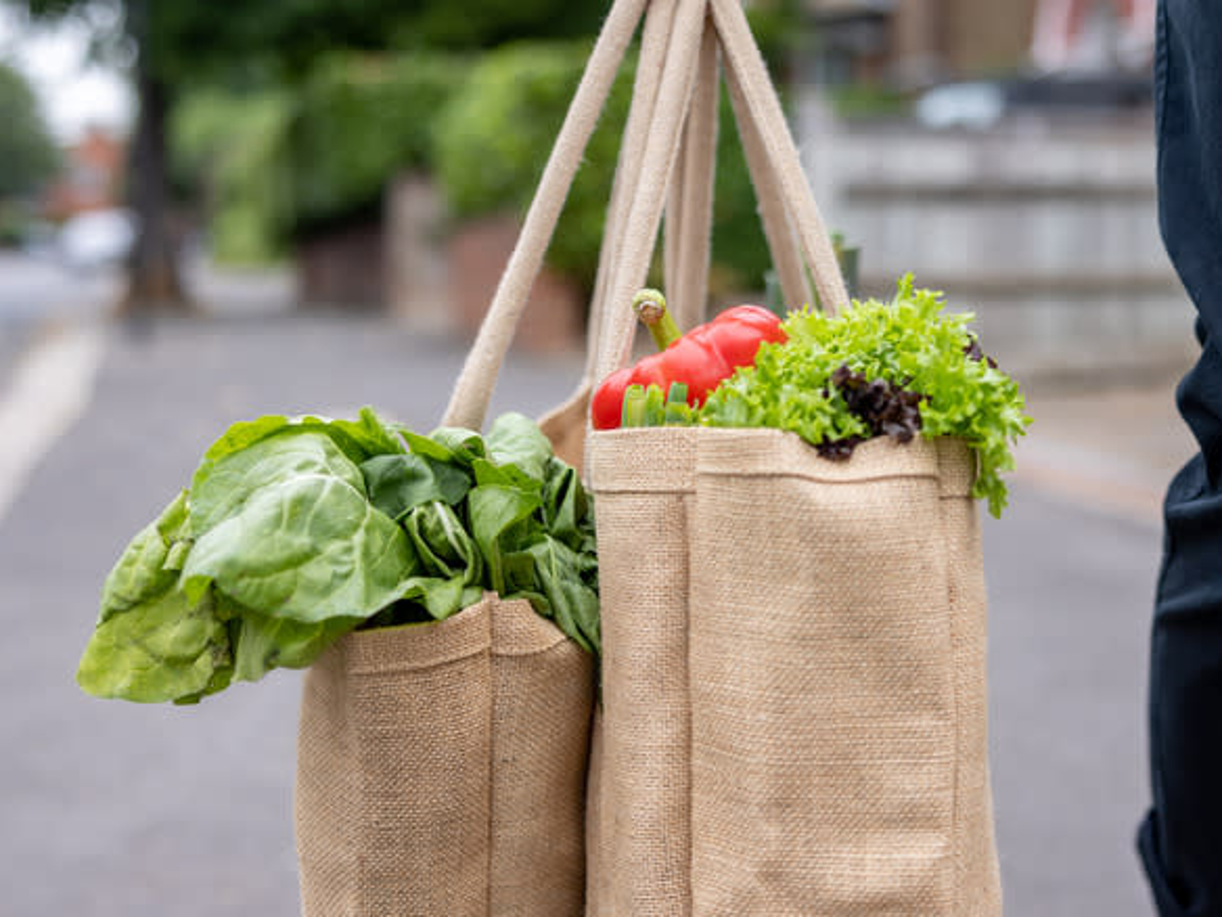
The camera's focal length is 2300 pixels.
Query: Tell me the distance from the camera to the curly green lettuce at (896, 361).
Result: 1095 mm
